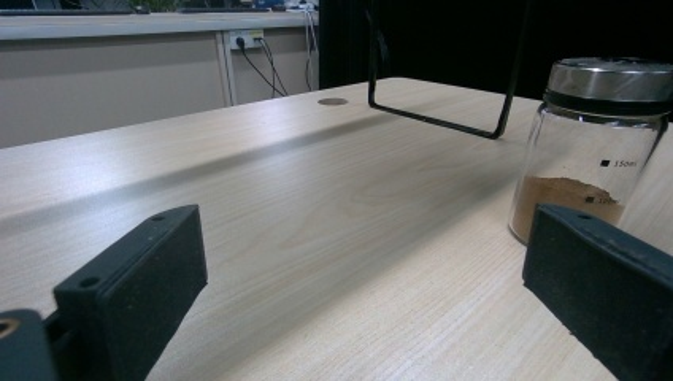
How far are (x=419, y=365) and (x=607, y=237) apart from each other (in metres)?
0.104

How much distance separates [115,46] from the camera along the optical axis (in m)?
1.314

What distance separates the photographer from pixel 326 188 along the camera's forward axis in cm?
29.0

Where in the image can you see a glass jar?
(592, 151)

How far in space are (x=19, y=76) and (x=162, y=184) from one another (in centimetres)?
135.9

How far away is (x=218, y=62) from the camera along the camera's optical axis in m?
1.567

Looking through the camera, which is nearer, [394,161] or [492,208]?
[492,208]

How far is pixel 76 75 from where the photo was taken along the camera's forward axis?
50.33 inches

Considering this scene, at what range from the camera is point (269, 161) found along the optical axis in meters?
0.341

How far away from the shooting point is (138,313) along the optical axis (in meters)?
0.058

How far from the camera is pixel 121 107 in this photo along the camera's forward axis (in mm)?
1403

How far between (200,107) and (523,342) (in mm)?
1671

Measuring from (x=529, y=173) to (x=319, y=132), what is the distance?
0.257 m

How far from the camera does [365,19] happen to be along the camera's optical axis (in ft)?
4.573

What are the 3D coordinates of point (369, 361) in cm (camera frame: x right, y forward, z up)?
(1.4, 14.8, -7.3)

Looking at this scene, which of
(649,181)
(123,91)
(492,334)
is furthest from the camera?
(123,91)

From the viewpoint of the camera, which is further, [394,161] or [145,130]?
[145,130]

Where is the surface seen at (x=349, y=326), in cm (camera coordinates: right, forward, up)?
(0.7, 16.4, -6.5)
